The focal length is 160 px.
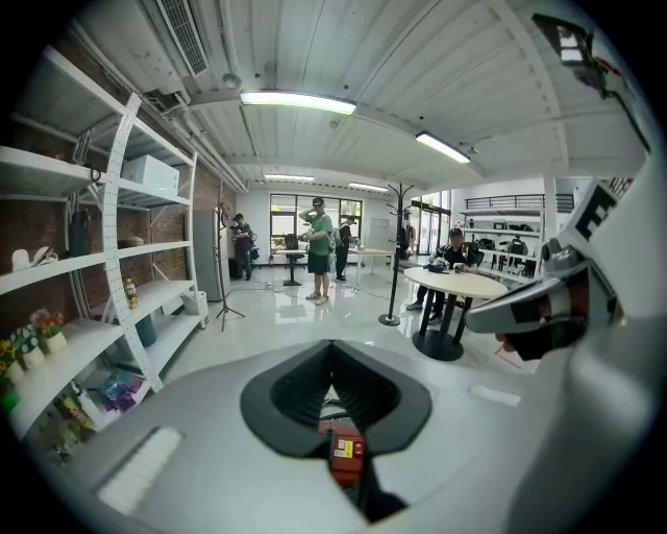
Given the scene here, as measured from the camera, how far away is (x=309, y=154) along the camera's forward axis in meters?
2.960

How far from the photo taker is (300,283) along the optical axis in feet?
11.133

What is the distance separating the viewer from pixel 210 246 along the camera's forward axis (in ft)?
6.637

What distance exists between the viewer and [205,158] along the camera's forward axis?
76.86 inches

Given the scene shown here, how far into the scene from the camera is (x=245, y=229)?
10.774 feet

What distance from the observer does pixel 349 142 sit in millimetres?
2459

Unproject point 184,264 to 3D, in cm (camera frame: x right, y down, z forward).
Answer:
(-232.1, -8.8, 195.1)

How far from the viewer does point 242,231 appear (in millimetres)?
3258

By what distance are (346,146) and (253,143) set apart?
173.1cm

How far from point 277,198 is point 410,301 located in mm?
4859

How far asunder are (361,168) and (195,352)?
4.530 metres

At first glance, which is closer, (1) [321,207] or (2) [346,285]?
(1) [321,207]

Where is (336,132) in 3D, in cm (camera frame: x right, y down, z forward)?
(6.0, -232.3, 218.0)

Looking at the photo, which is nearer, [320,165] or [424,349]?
[424,349]

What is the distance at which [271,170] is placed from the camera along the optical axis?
3.665 meters

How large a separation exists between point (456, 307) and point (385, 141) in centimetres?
317.8

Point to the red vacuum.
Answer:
(345, 454)

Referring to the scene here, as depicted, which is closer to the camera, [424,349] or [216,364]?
[216,364]
